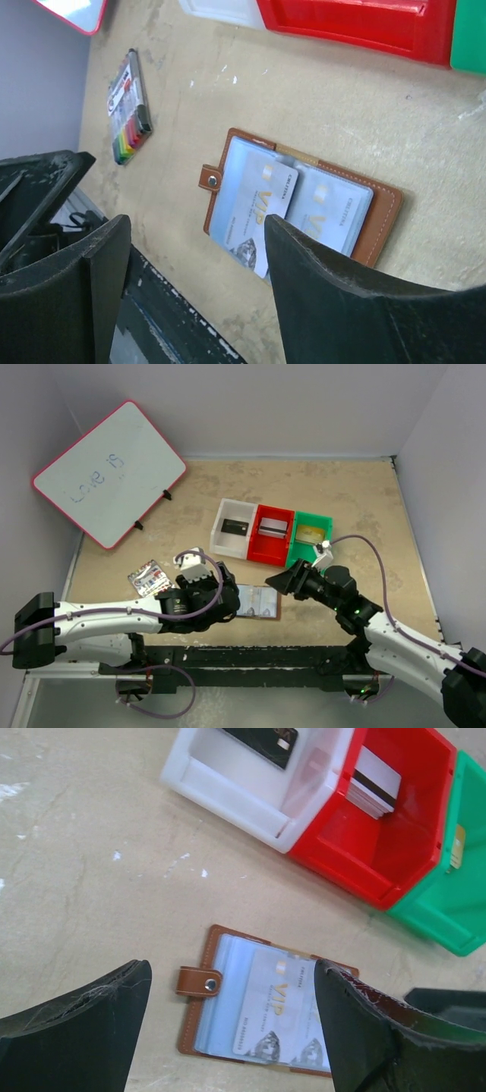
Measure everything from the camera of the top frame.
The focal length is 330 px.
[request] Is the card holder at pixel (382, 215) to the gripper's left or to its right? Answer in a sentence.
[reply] For alignment with the card holder at pixel (382, 215), the direction of travel is right.
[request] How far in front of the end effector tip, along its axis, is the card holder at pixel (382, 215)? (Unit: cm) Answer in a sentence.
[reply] Measured along the approach axis, the fingertips are short of the card holder at pixel (382, 215) by 1.9 cm.
